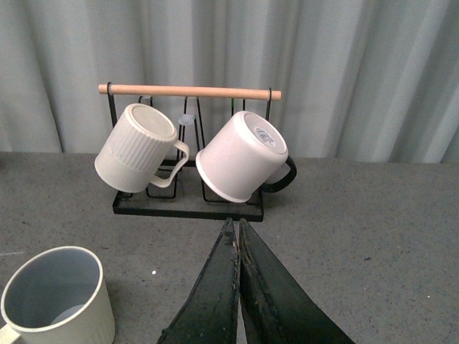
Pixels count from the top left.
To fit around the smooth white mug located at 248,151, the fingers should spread 12cm.
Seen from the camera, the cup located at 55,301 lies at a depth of 33cm.
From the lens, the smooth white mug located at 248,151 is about 38cm away.
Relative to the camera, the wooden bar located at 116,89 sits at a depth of 44cm.
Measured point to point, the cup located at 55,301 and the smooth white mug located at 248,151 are 26cm apart.
